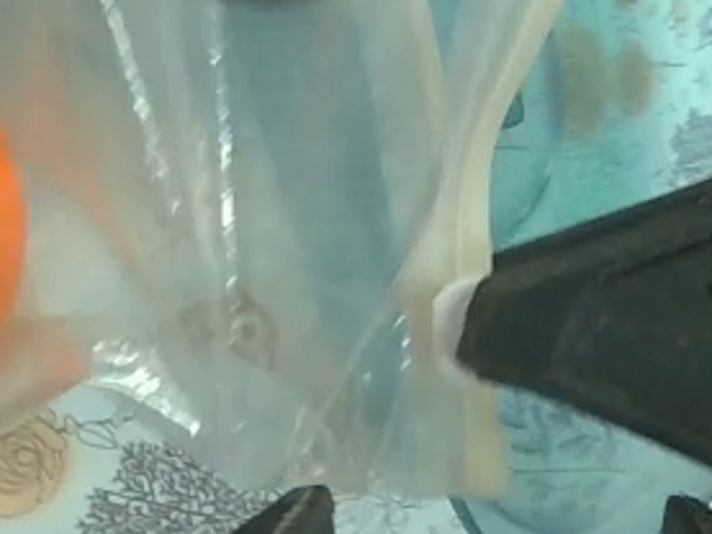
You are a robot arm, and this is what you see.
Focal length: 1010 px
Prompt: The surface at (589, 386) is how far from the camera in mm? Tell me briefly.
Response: Around 138 millimetres.

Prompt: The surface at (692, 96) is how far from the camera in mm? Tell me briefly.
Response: Around 461 millimetres.

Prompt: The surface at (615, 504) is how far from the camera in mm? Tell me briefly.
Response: Around 315 millimetres.

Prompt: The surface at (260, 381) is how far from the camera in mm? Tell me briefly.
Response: Around 161 millimetres.

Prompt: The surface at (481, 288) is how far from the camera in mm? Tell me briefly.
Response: Around 138 millimetres.

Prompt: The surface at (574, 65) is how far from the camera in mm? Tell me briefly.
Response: Around 399 millimetres.

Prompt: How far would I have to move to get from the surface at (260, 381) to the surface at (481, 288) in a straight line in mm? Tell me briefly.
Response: Looks like 42 millimetres.

